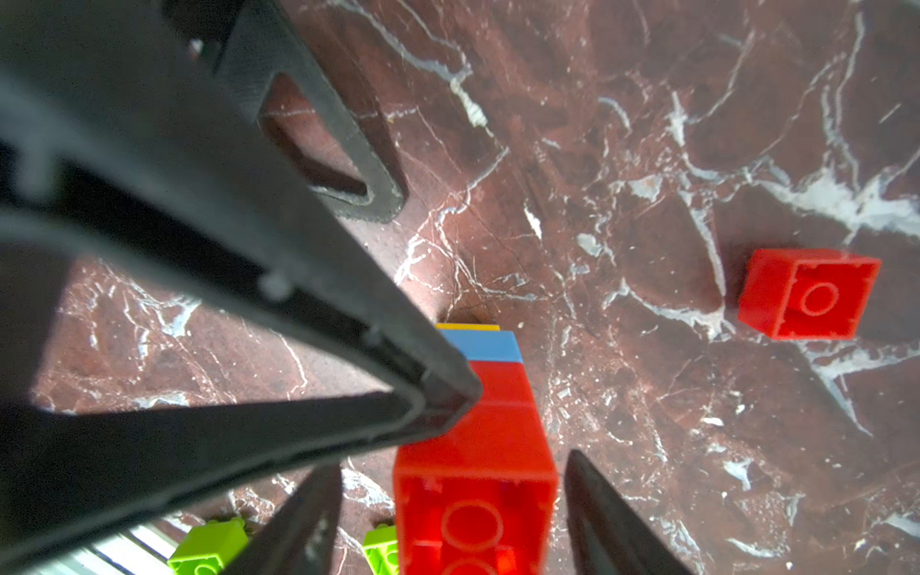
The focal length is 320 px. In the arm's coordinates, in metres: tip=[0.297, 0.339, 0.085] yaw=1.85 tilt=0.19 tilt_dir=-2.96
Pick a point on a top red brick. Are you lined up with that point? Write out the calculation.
Top red brick: pixel (473, 472)
Spot straight below the gripper: (455, 465)
Error right in the image ≈ 0.003 m
Error up in the image ≈ 0.023 m (as if seen from straight overhead; perspective puts the point's pixel below the landing spot)
Image right, in the arm's axes = (cos(yaw), sin(yaw)) = (cos(1.85), sin(1.85)) = (-0.276, 0.961)
Image up, in the arm's axes = (-sin(yaw), cos(yaw)) = (-0.961, -0.276)
Move = error right × image right + error up × image up = 0.003 × (-0.276, 0.961) + 0.023 × (-0.961, -0.276) = (-0.023, -0.003) m
Target = tip + move = (0.297, 0.339) + (-0.023, -0.003) = (0.274, 0.336) m
Length of the move = √((-0.023)² + (-0.003)²) = 0.023 m
Lined up (within 0.02 m)? 0.023 ≥ 0.02, so no
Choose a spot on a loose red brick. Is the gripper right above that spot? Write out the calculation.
Loose red brick: pixel (809, 296)
Spot straight below the gripper: (455, 465)
Error right in the image ≈ 0.146 m
Error up in the image ≈ 0.033 m
Image right, in the arm's axes = (cos(yaw), sin(yaw)) = (cos(1.85), sin(1.85)) = (-0.276, 0.961)
Image up, in the arm's axes = (-sin(yaw), cos(yaw)) = (-0.961, -0.276)
Move = error right × image right + error up × image up = 0.146 × (-0.276, 0.961) + 0.033 × (-0.961, -0.276) = (-0.072, 0.131) m
Target = tip + move = (0.297, 0.339) + (-0.072, 0.131) = (0.225, 0.470) m
Length of the move = √((-0.072)² + 0.131²) = 0.149 m
Lined up (within 0.02 m)? 0.149 ≥ 0.02, so no
